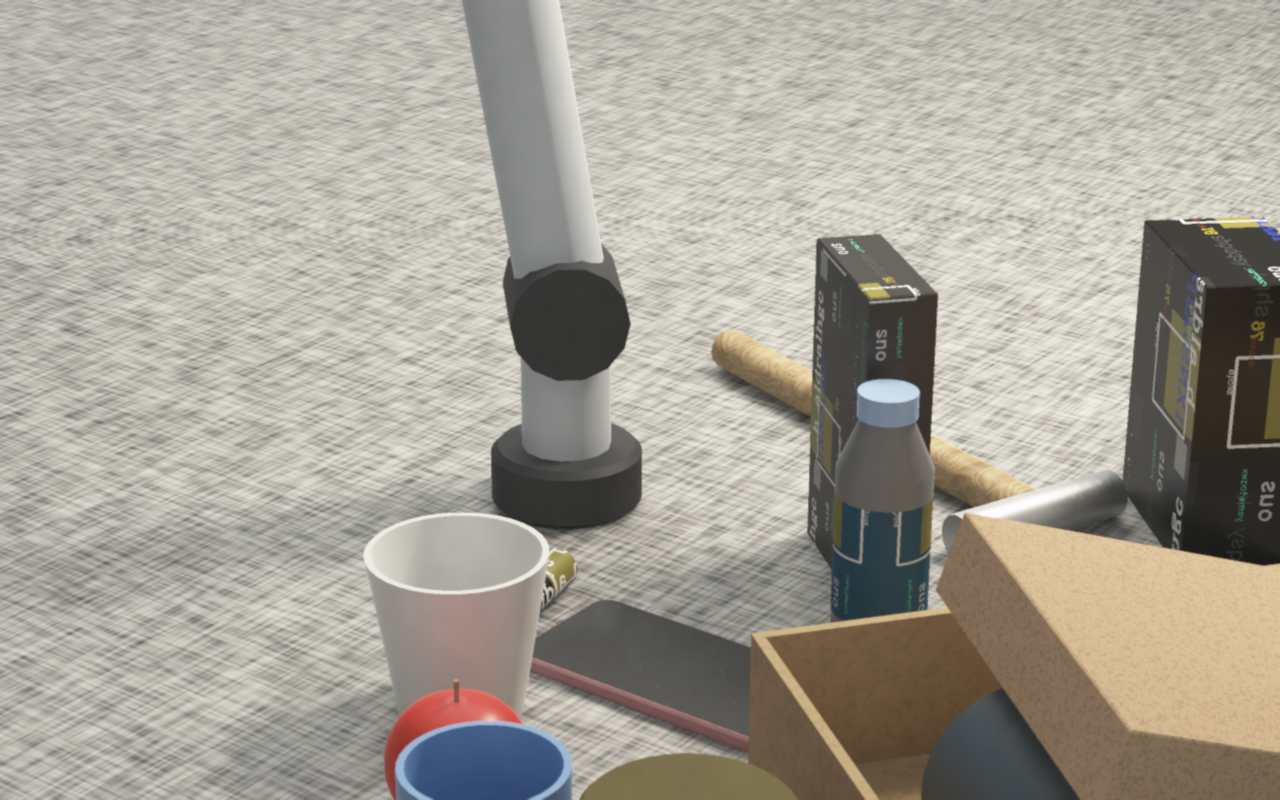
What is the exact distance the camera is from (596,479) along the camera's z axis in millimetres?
1383

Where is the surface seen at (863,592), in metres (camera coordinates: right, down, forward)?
(0.110, 0.095, 1.249)

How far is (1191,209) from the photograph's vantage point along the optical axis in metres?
1.918

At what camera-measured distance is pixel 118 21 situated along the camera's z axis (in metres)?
2.441

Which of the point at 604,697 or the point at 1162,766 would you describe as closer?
the point at 1162,766

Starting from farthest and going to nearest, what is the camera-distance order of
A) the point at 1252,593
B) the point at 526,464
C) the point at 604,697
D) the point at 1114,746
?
1. the point at 526,464
2. the point at 604,697
3. the point at 1252,593
4. the point at 1114,746

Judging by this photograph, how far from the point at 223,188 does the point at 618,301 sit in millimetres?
691

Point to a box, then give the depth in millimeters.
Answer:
(1207,388), 1308 millimeters

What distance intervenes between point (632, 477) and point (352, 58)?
3.330 feet

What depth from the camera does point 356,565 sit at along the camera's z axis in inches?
53.27

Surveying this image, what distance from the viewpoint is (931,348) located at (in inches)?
49.56

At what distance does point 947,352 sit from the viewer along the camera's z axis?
1643 millimetres

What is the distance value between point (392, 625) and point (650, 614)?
6.59 inches

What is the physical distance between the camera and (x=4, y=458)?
58.33 inches

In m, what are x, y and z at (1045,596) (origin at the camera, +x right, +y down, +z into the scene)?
(0.163, 0.079, 1.017)

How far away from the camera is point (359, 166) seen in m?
2.012

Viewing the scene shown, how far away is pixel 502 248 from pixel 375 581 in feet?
2.279

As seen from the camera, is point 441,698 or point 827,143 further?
point 827,143

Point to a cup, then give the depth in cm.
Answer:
(458,622), 115.1 cm
